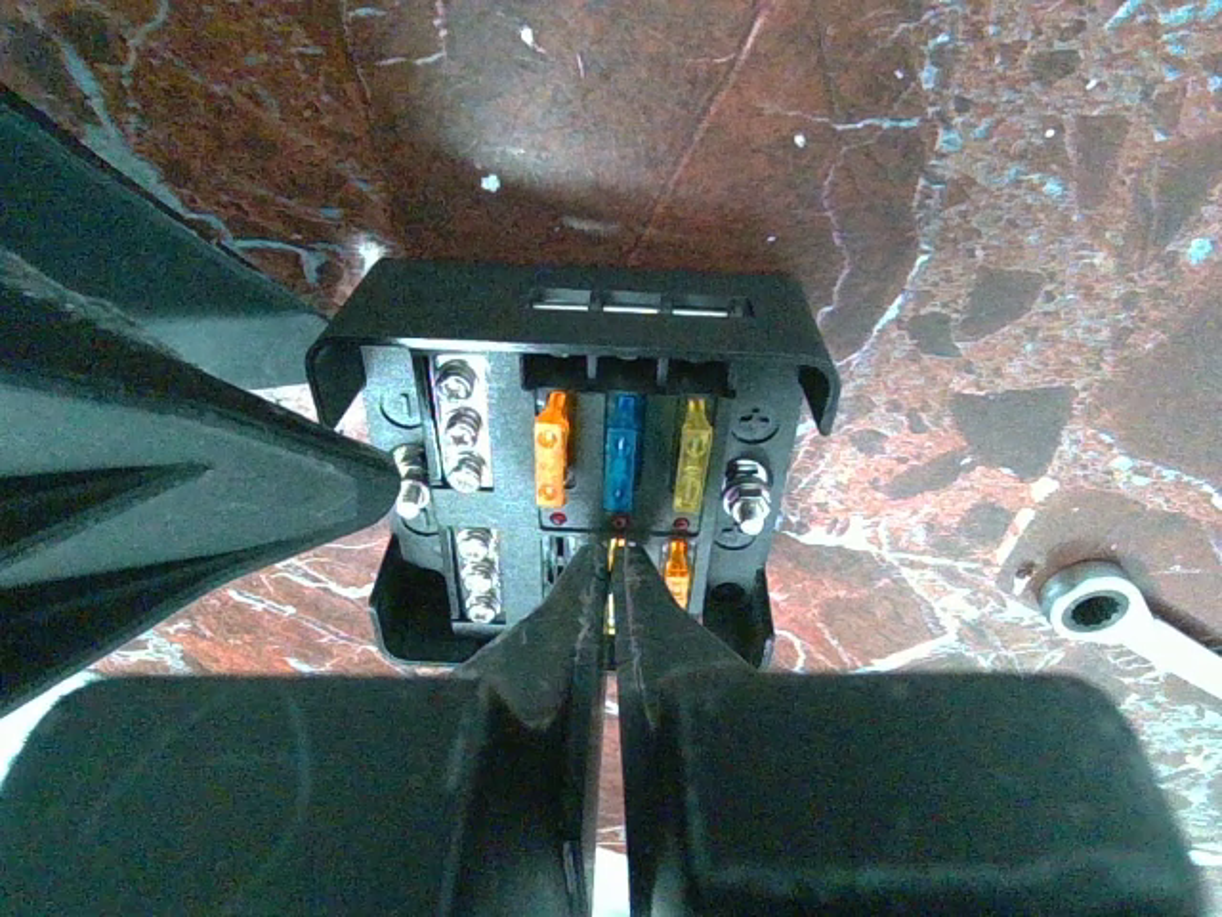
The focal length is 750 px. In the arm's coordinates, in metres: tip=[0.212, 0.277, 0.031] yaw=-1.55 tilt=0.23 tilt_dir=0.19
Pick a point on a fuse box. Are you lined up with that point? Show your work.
Fuse box: pixel (558, 409)
Spot straight below the gripper: (597, 462)
Error right in the picture ≈ -0.003 m
Error up in the picture ≈ 0.033 m
Picture right, in the arm's axes = (cos(yaw), sin(yaw)) = (cos(-1.55), sin(-1.55)) = (0.021, -1.000)
Picture up, in the arm's axes = (-sin(yaw), cos(yaw)) = (1.000, 0.021)
Move = error right × picture right + error up × picture up = -0.003 × (0.021, -1.000) + 0.033 × (1.000, 0.021) = (0.033, 0.004) m
Target = tip + move = (0.212, 0.277) + (0.033, 0.004) = (0.245, 0.281) m
Length of the move = √(0.033² + 0.004²) = 0.033 m
Lined up (within 0.02 m)? 0.033 ≥ 0.02, so no
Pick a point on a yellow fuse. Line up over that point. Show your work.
Yellow fuse: pixel (697, 434)
Spot straight below the gripper: (597, 462)
Error right in the picture ≈ 0.021 m
Error up in the picture ≈ 0.031 m
Picture right, in the arm's axes = (cos(yaw), sin(yaw)) = (cos(-1.55), sin(-1.55)) = (0.021, -1.000)
Picture up, in the arm's axes = (-sin(yaw), cos(yaw)) = (1.000, 0.021)
Move = error right × picture right + error up × picture up = 0.021 × (0.021, -1.000) + 0.031 × (1.000, 0.021) = (0.031, -0.020) m
Target = tip + move = (0.212, 0.277) + (0.031, -0.020) = (0.243, 0.257) m
Length of the move = √(0.031² + (-0.020)²) = 0.037 m
Lined up before moving (within 0.02 m)? 0.037 ≥ 0.02, so no
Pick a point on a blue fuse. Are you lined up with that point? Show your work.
Blue fuse: pixel (625, 409)
Spot straight below the gripper: (597, 462)
Error right in the picture ≈ 0.008 m
Error up in the picture ≈ 0.033 m
Picture right, in the arm's axes = (cos(yaw), sin(yaw)) = (cos(-1.55), sin(-1.55)) = (0.021, -1.000)
Picture up, in the arm's axes = (-sin(yaw), cos(yaw)) = (1.000, 0.021)
Move = error right × picture right + error up × picture up = 0.008 × (0.021, -1.000) + 0.033 × (1.000, 0.021) = (0.033, -0.007) m
Target = tip + move = (0.212, 0.277) + (0.033, -0.007) = (0.245, 0.270) m
Length of the move = √(0.033² + (-0.007)²) = 0.034 m
Lined up (within 0.02 m)? 0.034 ≥ 0.02, so no
